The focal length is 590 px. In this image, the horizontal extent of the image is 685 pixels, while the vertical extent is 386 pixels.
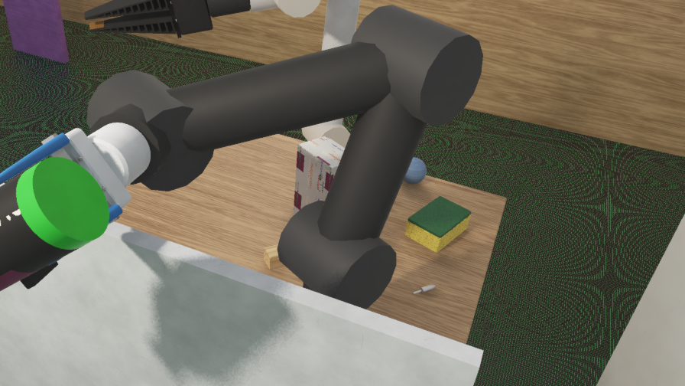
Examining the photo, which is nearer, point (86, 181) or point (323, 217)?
point (86, 181)

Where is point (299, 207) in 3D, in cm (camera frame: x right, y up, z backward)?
(-7.8, -2.5, -105.6)

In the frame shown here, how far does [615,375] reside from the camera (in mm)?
1277

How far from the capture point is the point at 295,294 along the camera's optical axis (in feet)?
1.76

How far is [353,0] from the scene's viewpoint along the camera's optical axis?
1040 mm

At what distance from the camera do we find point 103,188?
1.782 ft

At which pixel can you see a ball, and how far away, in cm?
(416, 171), 121.7 cm

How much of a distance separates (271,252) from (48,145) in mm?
514

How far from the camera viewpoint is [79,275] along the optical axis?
0.63 m

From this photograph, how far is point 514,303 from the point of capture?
2092mm

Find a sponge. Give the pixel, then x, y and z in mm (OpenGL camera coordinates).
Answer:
(437, 224), at (174, -57, -1071)

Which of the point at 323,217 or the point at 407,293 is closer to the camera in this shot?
the point at 323,217

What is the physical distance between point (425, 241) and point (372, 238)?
38.3cm

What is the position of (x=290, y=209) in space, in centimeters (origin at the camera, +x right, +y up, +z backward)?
(-10.0, -3.2, -113.4)

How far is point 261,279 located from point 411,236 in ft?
1.89

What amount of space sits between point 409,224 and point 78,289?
1.972ft

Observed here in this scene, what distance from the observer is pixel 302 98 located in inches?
25.06

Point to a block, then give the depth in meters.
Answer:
(272,256), 0.971 meters

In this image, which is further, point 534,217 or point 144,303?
point 534,217

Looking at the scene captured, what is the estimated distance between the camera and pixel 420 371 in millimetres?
514
